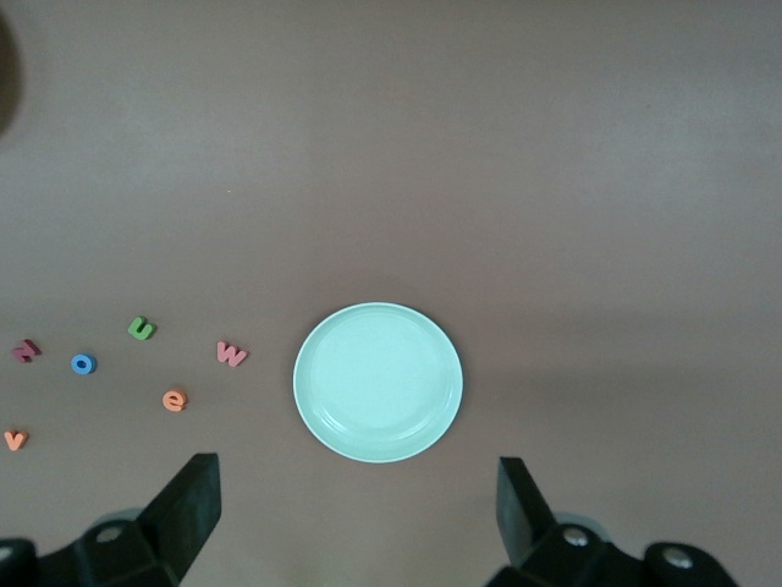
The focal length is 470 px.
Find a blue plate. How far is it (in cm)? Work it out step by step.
Position in the image: (379, 369)
Edge pixels: (293, 382), (462, 382)
Size in pixels = 462 - 293 = 169 px
Real size ≈ 19.9 cm
Distance from the camera = focal length × real size / size in pixels = 470 × 19.9 / 169 = 55.3 cm
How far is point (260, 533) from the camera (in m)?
0.617
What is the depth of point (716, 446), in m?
0.591
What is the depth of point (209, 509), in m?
0.141
